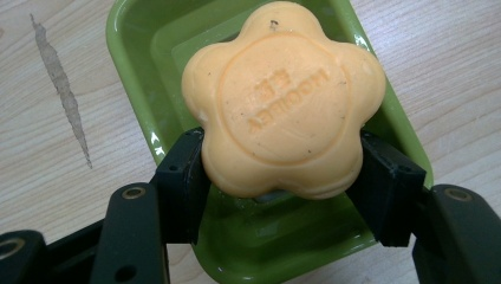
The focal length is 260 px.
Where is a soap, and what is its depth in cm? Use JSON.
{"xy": [284, 85], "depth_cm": 6.2}
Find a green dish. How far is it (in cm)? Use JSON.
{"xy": [268, 239], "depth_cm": 11.3}
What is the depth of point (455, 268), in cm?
4.9
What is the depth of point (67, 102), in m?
0.142
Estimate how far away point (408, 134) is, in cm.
9.1
